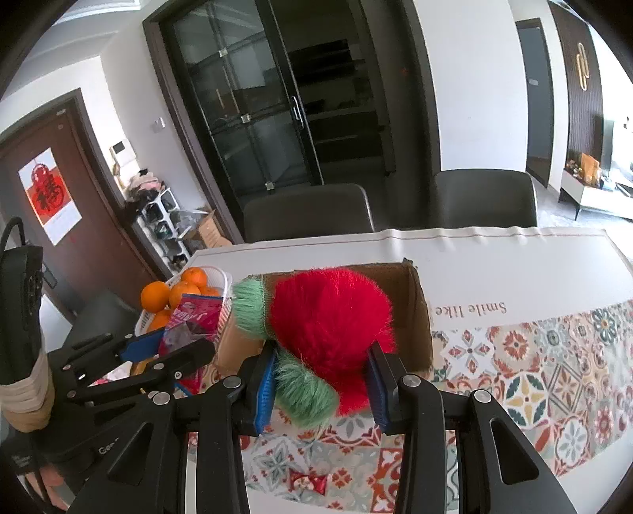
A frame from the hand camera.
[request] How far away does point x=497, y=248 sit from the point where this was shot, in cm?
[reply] 45.6 cm or so.
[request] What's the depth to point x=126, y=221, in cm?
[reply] 142.5 cm.
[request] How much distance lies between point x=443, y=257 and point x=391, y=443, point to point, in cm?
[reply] Just about 38.6 cm.
